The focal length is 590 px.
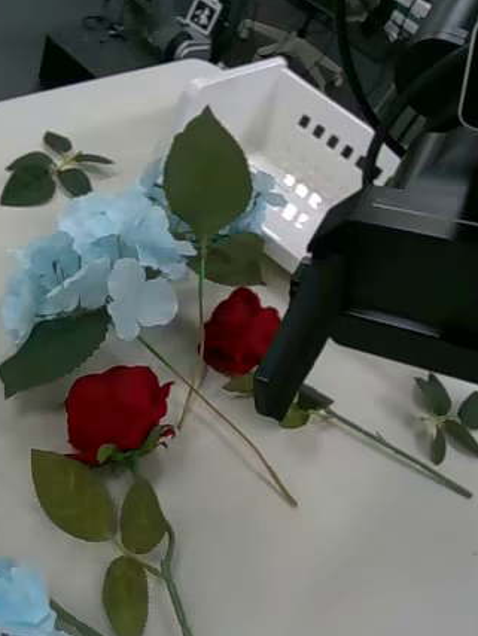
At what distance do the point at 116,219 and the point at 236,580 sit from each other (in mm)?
282

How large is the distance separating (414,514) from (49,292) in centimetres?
37.5

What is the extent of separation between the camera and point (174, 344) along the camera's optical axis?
545 mm

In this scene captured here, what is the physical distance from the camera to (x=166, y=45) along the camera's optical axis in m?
2.42

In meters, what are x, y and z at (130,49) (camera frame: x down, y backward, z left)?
(-1.145, -2.588, 0.470)

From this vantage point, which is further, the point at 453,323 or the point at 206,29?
the point at 206,29

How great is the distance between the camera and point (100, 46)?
2488 mm

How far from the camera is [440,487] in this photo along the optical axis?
0.57 metres

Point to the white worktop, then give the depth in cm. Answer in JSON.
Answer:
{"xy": [404, 614], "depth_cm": 44.9}

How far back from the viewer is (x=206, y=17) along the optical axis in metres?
2.21

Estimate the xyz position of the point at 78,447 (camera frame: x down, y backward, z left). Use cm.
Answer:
(9.2, -39.9, 11.4)

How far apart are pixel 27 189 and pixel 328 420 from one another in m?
0.38

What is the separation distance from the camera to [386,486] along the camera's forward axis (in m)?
0.54

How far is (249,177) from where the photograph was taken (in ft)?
1.81

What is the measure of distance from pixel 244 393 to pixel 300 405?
5.2 centimetres

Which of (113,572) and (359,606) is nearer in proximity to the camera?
(113,572)

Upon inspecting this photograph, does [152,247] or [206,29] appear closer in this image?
[152,247]

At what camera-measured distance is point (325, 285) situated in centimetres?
20.0
